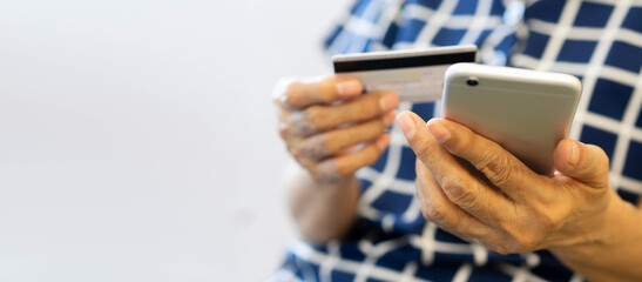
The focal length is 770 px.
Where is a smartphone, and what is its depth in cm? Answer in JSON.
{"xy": [513, 108], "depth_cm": 38.0}
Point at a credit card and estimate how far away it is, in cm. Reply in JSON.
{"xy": [404, 69], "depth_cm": 46.6}
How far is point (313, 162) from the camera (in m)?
0.54
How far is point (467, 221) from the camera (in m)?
0.42
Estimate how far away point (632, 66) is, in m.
0.47
